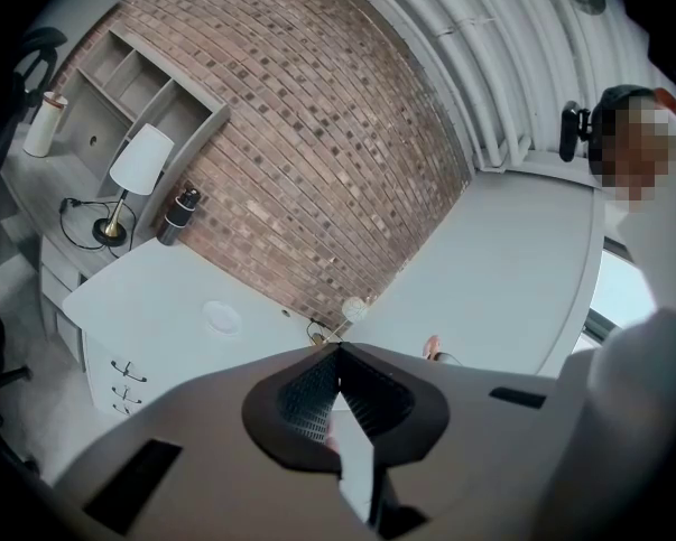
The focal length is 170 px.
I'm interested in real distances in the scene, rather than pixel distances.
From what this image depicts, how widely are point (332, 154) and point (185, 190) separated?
66.8cm

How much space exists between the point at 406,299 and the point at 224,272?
1149 millimetres

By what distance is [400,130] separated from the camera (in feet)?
2.612

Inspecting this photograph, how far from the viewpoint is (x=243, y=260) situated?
77.9 centimetres

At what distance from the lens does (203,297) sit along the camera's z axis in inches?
20.58

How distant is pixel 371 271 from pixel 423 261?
43.2 centimetres

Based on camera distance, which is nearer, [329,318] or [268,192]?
[268,192]

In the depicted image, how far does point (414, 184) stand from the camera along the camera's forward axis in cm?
99.1

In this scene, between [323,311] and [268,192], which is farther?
[323,311]

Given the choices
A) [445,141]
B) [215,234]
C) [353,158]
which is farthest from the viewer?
[445,141]

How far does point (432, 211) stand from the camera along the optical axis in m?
1.155

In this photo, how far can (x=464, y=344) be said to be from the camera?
847 mm

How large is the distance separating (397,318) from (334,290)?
0.492 m

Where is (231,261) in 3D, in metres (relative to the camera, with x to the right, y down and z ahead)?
(-0.524, -0.040, 0.755)

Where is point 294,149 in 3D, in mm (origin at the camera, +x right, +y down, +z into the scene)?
(-199, -550, 654)

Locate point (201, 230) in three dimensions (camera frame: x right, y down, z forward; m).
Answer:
(-0.624, -0.178, 0.638)

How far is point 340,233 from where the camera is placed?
92.9 cm

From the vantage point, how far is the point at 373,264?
44.33 inches

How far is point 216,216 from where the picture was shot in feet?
2.121

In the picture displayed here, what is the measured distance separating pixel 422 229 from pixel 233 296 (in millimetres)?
1277

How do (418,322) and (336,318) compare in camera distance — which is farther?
(336,318)

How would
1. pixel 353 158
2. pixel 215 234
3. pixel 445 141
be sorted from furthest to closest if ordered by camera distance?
pixel 445 141 → pixel 353 158 → pixel 215 234

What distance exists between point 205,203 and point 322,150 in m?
0.590
